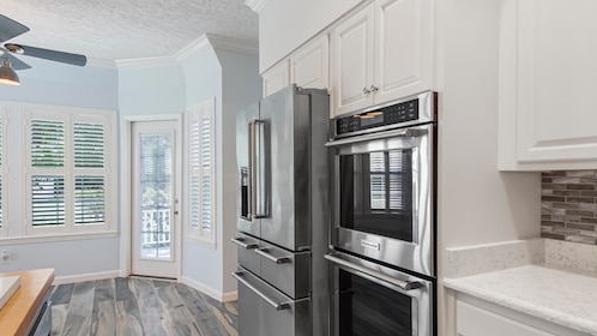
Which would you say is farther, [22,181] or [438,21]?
[22,181]

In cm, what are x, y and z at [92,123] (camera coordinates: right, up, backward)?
(-260, 57, -471)

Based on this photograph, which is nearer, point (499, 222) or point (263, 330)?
point (499, 222)

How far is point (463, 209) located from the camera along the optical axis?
4.76 feet

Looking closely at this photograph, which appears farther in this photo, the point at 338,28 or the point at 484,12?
the point at 338,28

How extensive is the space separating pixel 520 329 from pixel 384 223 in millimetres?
624

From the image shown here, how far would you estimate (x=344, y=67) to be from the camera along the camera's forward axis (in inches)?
76.4

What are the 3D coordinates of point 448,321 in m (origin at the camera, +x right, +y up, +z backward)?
(0.56, -0.57, -1.40)

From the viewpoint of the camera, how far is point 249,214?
96.3 inches

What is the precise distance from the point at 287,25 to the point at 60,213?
12.5 feet

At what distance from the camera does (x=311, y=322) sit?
79.6 inches

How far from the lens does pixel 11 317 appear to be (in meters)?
1.12

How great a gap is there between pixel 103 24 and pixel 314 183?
280 centimetres

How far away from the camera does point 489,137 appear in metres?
1.55

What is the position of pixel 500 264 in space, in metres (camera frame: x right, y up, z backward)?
(0.85, -0.40, -1.55)

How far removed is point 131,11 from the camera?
10.4 feet

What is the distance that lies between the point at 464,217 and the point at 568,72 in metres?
0.66

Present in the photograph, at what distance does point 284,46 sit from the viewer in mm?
2566

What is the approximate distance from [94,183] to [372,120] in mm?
4243

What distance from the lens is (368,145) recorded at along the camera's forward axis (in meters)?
1.70

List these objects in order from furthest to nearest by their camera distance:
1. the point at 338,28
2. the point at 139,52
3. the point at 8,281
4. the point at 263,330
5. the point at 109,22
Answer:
the point at 139,52, the point at 109,22, the point at 263,330, the point at 338,28, the point at 8,281

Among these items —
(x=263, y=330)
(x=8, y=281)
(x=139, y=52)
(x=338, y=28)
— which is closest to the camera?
(x=8, y=281)

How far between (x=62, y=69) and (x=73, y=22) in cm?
120
